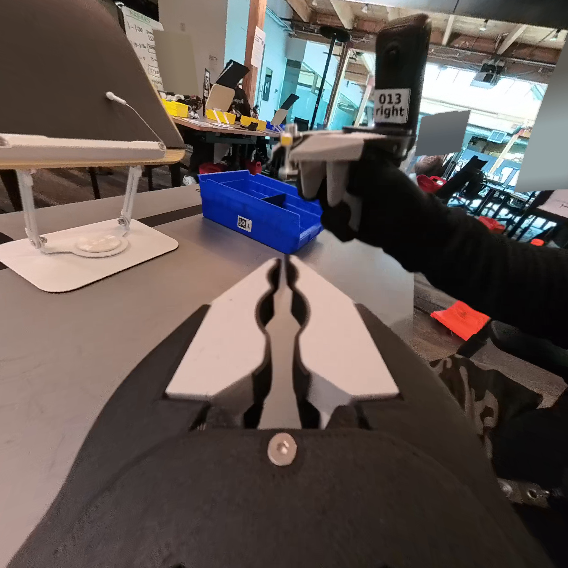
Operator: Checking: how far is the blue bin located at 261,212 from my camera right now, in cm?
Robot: It's about 53.3 centimetres away.
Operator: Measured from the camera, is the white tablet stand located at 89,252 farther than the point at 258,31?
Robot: no
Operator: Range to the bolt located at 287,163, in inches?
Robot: Roughly 7.4 inches.
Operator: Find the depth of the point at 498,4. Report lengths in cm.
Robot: About 272.0 centimetres.
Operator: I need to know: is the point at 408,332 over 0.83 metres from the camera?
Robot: no
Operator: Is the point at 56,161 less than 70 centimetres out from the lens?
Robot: yes
